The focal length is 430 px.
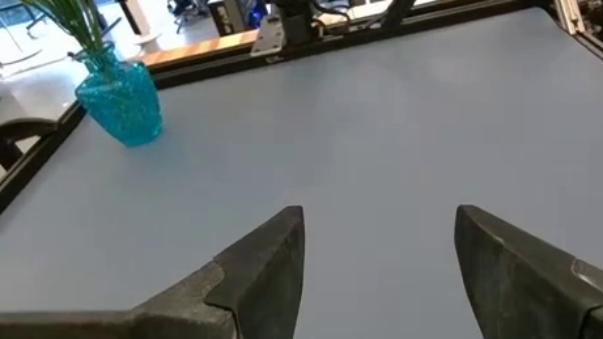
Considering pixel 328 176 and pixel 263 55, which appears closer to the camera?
pixel 328 176

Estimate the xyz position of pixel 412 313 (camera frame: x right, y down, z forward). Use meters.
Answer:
(0.076, 0.098, 0.285)

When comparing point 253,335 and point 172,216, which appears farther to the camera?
point 172,216

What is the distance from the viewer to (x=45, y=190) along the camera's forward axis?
0.547 m

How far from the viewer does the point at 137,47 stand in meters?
3.544

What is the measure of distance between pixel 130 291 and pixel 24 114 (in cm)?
347.7

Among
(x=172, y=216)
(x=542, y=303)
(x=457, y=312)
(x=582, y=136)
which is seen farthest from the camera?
(x=172, y=216)

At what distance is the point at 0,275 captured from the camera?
0.438 metres

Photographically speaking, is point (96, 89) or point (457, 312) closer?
point (457, 312)

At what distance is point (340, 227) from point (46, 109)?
137.26 inches

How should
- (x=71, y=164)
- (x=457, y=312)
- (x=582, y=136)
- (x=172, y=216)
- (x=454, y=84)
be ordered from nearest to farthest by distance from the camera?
(x=457, y=312) < (x=582, y=136) < (x=172, y=216) < (x=454, y=84) < (x=71, y=164)

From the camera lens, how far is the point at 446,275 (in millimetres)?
299

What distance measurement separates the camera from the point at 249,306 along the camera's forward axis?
0.066 metres

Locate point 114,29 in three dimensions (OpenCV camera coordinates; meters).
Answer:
(-1.706, -1.287, 3.987)

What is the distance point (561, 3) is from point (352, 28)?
301 mm

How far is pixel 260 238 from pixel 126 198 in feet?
1.448

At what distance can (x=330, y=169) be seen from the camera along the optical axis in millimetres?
430

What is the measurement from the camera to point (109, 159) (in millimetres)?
570

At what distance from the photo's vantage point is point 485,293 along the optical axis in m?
0.085

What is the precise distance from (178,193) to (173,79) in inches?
12.09

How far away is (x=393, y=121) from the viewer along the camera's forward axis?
46.8cm

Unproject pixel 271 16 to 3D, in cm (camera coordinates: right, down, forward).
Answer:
(-5.4, -28.2, 77.6)

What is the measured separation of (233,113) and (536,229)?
403 millimetres
